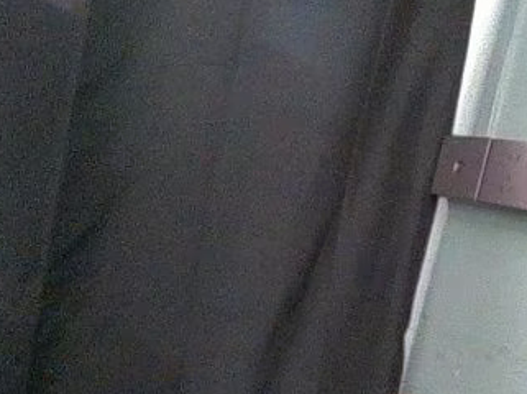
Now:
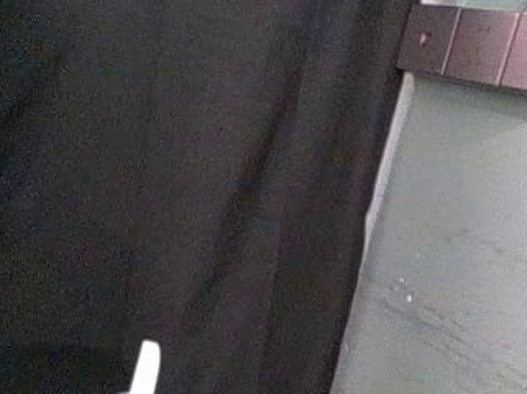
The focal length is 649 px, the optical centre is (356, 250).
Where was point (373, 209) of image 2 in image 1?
[412, 327]
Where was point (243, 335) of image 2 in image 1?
out of view
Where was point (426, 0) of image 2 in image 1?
[456, 133]
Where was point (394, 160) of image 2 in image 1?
[431, 278]
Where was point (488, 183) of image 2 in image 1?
[524, 301]
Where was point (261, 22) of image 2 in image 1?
[306, 155]
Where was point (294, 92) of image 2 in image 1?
[335, 218]
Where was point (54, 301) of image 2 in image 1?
out of view
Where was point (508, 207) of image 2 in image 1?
out of view
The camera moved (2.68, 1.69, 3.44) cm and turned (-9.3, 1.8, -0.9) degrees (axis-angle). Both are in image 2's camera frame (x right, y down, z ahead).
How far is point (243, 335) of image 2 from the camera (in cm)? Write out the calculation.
In image 1: out of view, so can't triangulate
Estimated depth: about 94.7 cm
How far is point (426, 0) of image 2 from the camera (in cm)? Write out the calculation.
In image 1: (456, 133)
Lens distortion: small
With the camera's turn undone = (456, 133) rotated by (9.3, -1.8, 0.9) degrees = (442, 22)
Parallax in y = 22 - 0 = 22 px
Pixels from centre = 22 - 250 = -228 px
Depth = (focal length * move down - pixels from centre * move ahead) / parallax = (649 * 1.69 - (-228) * 3.44) / 22 = (1096.81 - (-784.32)) / 22 = 1881.13 / 22 = 85.5 cm
